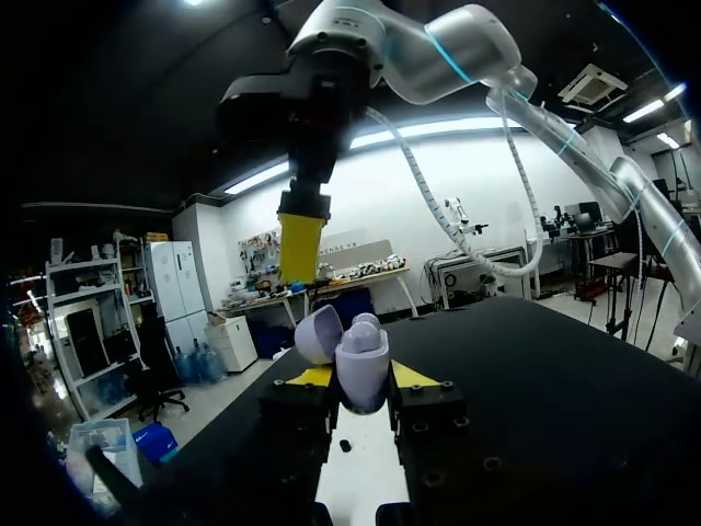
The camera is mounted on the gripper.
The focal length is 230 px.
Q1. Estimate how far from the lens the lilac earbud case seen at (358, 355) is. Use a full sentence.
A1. The camera sees the lilac earbud case seen at (358, 355) at a depth of 0.09 m.

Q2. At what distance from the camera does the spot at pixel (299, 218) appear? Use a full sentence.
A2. The depth of the spot at pixel (299, 218) is 0.12 m.

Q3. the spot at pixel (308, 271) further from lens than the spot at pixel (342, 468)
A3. Nope.

